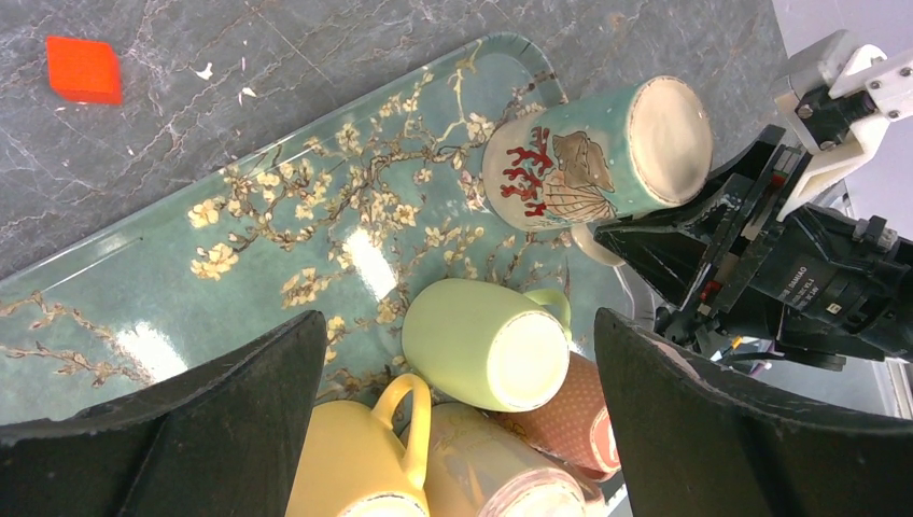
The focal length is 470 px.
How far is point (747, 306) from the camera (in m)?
0.453
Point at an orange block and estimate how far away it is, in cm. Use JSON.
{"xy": [84, 69], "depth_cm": 23.2}
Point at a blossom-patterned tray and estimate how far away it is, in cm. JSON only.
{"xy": [343, 218], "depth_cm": 31.5}
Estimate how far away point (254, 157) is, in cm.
27.6
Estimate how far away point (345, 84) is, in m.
0.318
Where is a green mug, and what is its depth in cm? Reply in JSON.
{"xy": [486, 344], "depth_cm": 25.7}
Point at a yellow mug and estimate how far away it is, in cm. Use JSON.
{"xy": [360, 478], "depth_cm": 23.3}
